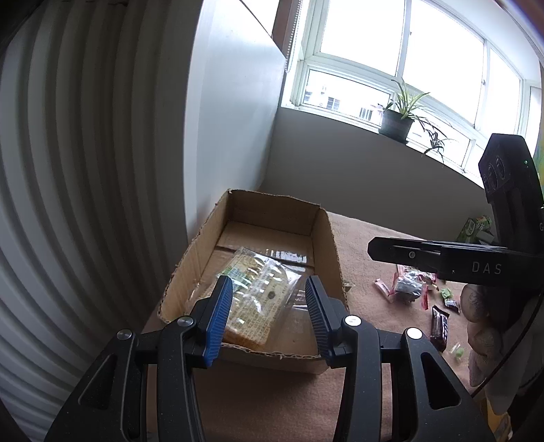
What is the depth value of the low cardboard box located at (328, 238)? Roughly is fine. Write numbers in words. two hundred ninety-one millimetres
Checking: how far is the potted plant located at (397, 121) from my camera right now? Roughly is fine. Write numbers in words. six hundred seventy millimetres
How far apart, point to point, are the low cardboard box located at (328, 238) and the potted plant located at (397, 121)? Roughly is fine. Write numbers in words. seven hundred eight millimetres
